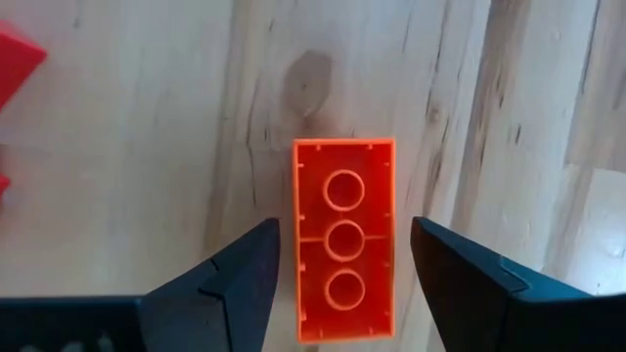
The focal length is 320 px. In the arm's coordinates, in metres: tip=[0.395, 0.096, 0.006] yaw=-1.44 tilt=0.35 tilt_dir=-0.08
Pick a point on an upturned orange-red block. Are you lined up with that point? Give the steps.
Upturned orange-red block: pixel (344, 238)
Spot straight below the gripper: (349, 230)
Gap right in the picture ≈ -0.002 m
Gap up in the picture ≈ -0.001 m
Picture right, in the arm's axes = (cos(yaw), sin(yaw)) = (cos(-1.44), sin(-1.44)) = (0.130, -0.991)
Picture up, in the arm's axes = (-sin(yaw), cos(yaw)) = (0.991, 0.130)
Move = gap right × picture right + gap up × picture up = -0.002 × (0.130, -0.991) + (-0.001) × (0.991, 0.130) = (-0.001, 0.002) m
Target = tip + move = (0.395, 0.096) + (-0.001, 0.002) = (0.394, 0.098) m
Distance to move = √((-0.001)² + 0.002²) = 0.002 m
Lined up (within 0.02 m)? 0.002 < 0.02, so yes
